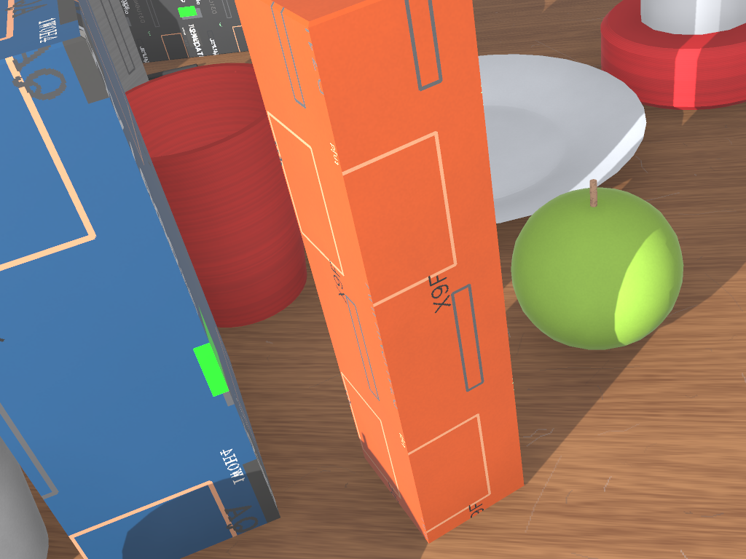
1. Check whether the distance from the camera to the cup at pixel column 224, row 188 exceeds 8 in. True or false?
true
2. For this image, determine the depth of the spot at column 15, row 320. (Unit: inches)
8.2 in
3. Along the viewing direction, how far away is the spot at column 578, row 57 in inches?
20.5 in
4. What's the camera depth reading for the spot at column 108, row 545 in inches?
10.3 in
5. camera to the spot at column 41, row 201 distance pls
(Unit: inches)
7.6 in
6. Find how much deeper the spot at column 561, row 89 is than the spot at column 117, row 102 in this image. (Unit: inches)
10.1 in
